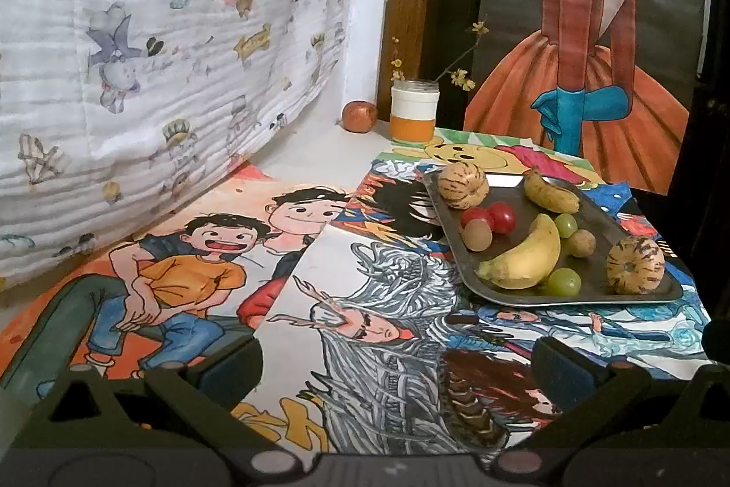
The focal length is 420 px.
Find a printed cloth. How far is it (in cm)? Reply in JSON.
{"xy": [108, 15], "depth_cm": 19.4}
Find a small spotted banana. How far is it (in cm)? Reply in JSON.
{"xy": [552, 191], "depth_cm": 46.7}
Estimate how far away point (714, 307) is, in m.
0.86
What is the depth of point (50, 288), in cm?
21.4
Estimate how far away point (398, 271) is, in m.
0.32
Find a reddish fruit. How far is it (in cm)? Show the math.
Position in the image: (359, 117)
Endpoints: (341, 114), (376, 119)
Span in the image = √((376 − 341)² + (119 − 114)²) = 35 px
Actual span ≈ 6.6 cm
Distance = focal length × actual span ÷ span in the image = 420 × 6.6 ÷ 35 = 79.2 cm
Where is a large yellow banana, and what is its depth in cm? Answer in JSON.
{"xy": [529, 256], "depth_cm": 31.1}
